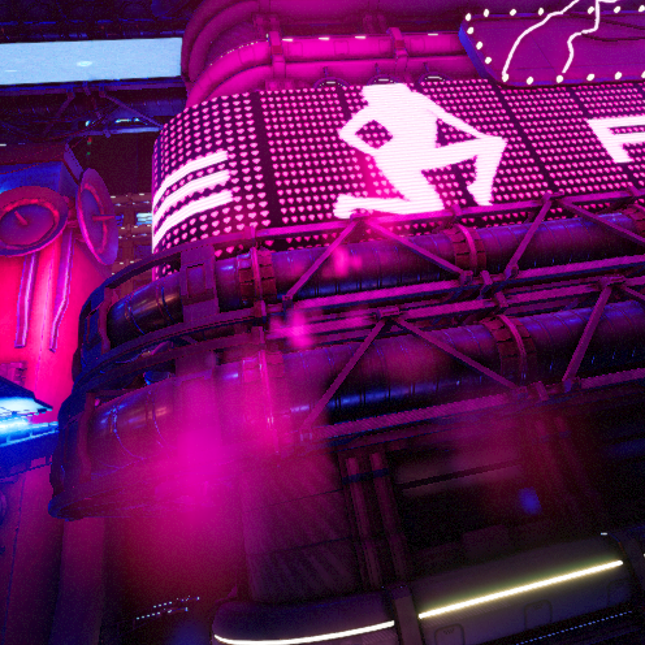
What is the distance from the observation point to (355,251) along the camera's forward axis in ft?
31.1

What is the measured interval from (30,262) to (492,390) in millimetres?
21179

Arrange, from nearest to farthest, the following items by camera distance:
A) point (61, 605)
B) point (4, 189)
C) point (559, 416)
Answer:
1. point (559, 416)
2. point (61, 605)
3. point (4, 189)

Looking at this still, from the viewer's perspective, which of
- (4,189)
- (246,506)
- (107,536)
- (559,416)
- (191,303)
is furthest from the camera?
(4,189)

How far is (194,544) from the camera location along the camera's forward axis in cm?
2129

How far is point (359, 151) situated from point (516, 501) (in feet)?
34.7

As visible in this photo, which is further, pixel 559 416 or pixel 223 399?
pixel 559 416

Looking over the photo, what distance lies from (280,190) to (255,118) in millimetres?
3078

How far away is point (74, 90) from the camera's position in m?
23.3

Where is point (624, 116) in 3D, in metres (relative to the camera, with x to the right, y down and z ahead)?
(10.73, -7.34, 14.22)

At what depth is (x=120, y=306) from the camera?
9.61m

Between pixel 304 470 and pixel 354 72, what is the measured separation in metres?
15.2

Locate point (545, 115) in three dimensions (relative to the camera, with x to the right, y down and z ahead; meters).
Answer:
(7.75, -7.24, 13.93)

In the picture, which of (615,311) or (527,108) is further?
(527,108)

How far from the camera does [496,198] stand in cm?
1217

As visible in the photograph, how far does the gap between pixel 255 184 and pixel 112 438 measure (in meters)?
7.48

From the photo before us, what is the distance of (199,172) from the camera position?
12187mm

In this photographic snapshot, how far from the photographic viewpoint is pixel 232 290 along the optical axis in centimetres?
898

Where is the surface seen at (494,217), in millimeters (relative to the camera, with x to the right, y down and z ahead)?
(4995, -3065, 11853)

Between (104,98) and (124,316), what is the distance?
2215 centimetres

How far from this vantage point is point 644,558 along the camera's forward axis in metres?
9.19

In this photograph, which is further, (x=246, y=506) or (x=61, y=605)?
(x=61, y=605)

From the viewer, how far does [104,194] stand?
24.0 metres
